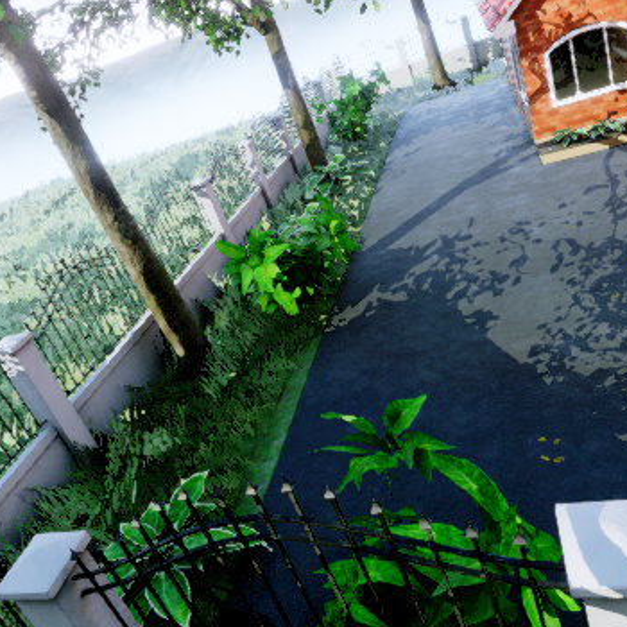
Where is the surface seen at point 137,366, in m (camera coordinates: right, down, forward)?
(-3.06, 0.87, 9.99)

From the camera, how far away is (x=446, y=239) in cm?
1199

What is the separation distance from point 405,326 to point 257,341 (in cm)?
300

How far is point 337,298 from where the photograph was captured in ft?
37.2

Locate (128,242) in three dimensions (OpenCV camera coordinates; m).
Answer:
(-2.98, -1.17, 9.07)

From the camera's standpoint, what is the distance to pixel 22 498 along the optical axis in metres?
7.50

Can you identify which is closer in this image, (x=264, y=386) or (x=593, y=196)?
(x=264, y=386)

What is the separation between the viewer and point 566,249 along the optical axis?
9961mm

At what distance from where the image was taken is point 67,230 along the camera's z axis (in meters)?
25.7

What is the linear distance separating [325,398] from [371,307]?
2525 mm

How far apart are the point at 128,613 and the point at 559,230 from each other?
31.2ft

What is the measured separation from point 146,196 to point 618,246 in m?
19.8

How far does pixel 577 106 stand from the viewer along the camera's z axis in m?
13.8

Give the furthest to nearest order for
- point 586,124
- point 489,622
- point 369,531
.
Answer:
point 586,124, point 489,622, point 369,531

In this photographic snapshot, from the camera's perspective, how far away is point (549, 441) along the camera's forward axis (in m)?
6.55

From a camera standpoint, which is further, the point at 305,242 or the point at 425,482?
the point at 305,242

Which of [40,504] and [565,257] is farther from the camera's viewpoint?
[565,257]

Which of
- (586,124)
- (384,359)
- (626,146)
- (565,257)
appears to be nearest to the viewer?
(384,359)

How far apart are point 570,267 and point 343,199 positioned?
811 cm

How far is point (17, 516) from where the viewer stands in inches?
291

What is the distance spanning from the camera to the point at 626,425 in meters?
6.38

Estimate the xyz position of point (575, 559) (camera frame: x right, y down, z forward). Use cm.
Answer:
(112, 104, 257)

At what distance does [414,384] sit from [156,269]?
4529mm
